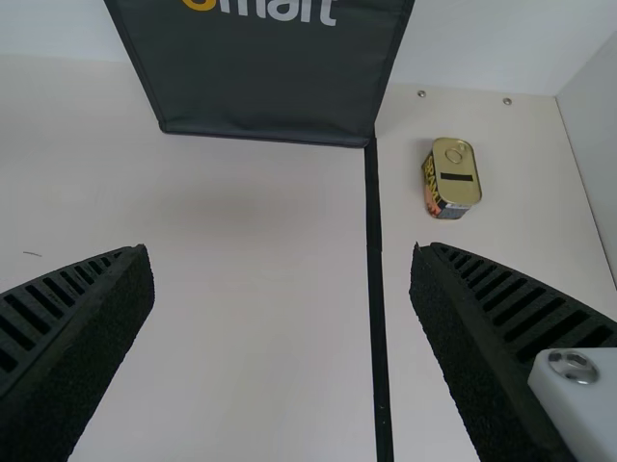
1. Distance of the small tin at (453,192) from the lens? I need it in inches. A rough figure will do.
It's about 18 in away.
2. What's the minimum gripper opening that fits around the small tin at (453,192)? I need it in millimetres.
Roughly 65 mm.
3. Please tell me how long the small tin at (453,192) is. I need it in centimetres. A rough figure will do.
Estimated 11 cm.
